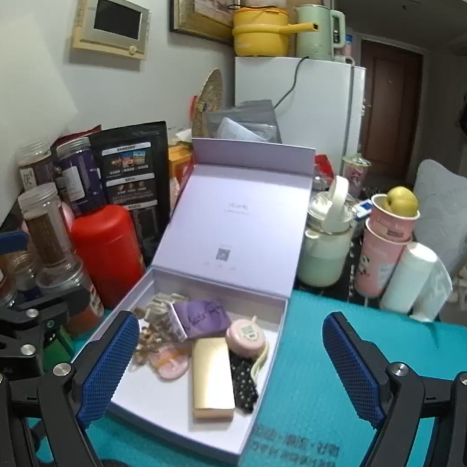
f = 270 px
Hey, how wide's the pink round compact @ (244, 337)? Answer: 5.0 cm
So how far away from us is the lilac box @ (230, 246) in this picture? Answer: 40.5 cm
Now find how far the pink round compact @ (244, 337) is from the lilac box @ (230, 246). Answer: 14.6 cm
